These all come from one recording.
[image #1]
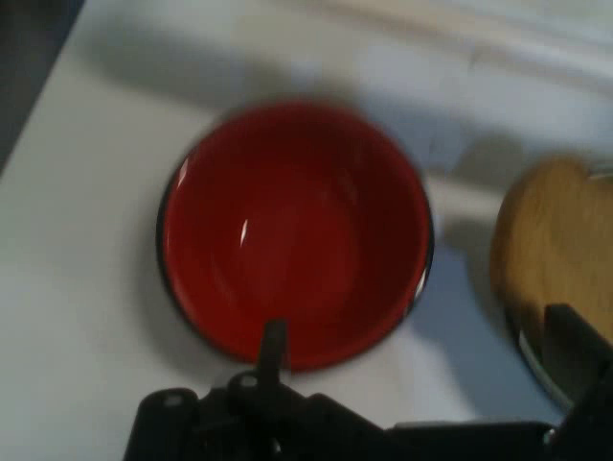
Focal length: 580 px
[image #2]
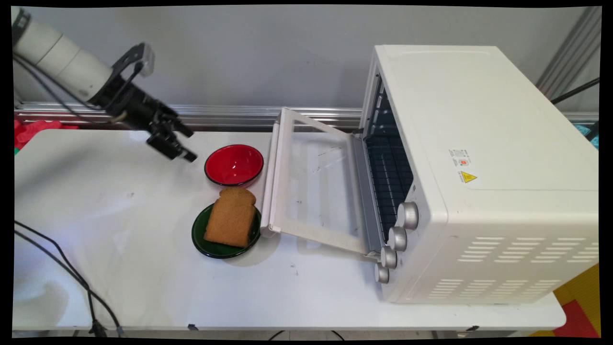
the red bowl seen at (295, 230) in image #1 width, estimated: 0.16 m
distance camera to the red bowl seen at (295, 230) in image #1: 0.38 m
